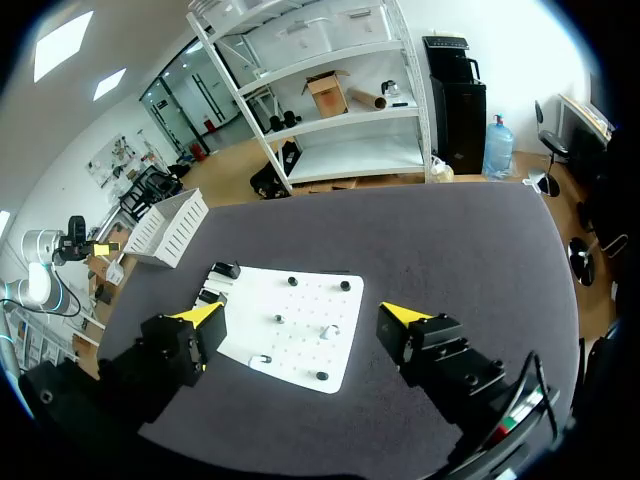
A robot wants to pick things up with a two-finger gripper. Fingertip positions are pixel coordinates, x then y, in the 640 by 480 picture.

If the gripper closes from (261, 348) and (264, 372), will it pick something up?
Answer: Yes

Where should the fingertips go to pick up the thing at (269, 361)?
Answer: [[259, 349], [260, 369]]

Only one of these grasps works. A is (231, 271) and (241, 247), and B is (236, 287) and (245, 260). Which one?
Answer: B

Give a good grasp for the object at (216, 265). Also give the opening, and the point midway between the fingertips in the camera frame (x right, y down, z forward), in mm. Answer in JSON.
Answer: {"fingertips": [[217, 283], [248, 258]], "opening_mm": 78, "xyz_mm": [-136, 70, 363]}

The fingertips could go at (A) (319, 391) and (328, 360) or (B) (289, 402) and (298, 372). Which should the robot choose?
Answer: A

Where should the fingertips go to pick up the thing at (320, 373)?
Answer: [[322, 388], [325, 363]]

